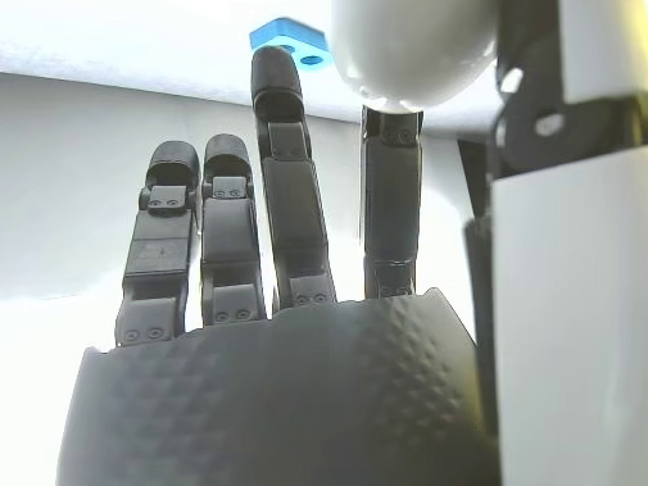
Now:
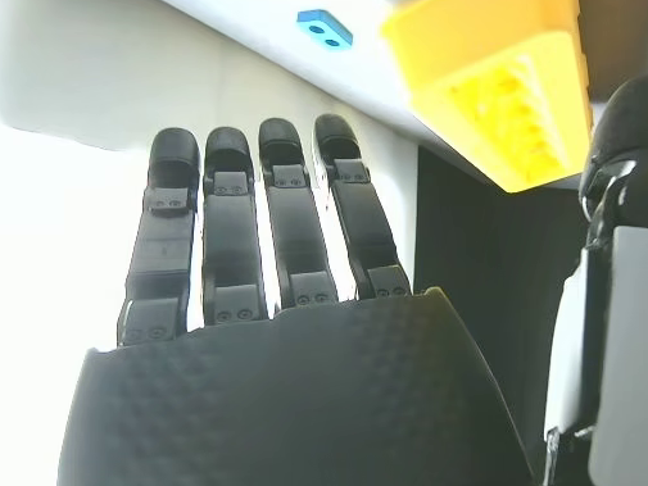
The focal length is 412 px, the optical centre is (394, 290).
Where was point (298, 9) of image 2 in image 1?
[248, 31]
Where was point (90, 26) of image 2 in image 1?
[11, 151]
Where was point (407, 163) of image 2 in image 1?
[448, 165]
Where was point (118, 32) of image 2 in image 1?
[48, 145]
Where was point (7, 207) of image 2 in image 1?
out of view
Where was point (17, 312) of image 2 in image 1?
out of view
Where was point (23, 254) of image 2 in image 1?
[27, 457]
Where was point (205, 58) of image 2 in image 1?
[167, 134]
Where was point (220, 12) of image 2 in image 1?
[158, 73]
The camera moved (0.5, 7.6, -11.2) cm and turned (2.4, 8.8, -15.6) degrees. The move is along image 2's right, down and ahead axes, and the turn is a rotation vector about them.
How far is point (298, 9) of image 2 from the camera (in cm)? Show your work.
In image 1: (248, 31)
Lens distortion: too large to triangulate
Estimated depth ≈ 32.9 cm
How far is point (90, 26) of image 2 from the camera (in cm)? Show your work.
In image 1: (11, 151)
Lens distortion: too large to triangulate
Estimated depth ≈ 33.3 cm
